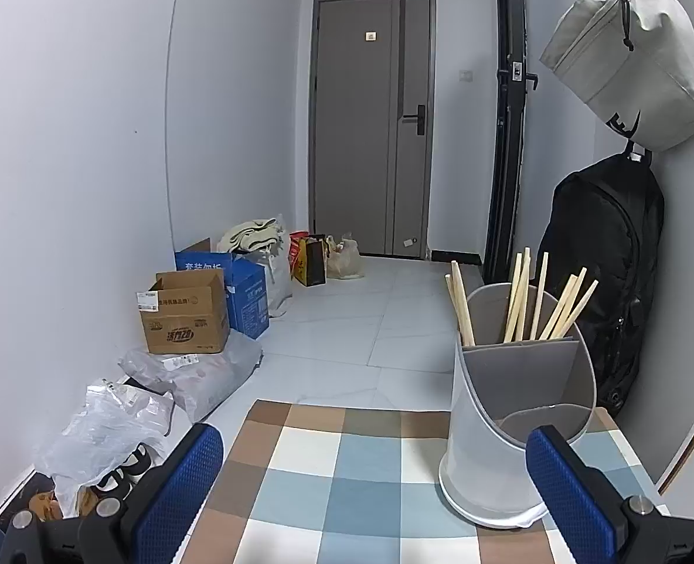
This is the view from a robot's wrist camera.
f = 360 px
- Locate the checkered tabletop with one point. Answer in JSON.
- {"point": [350, 563]}
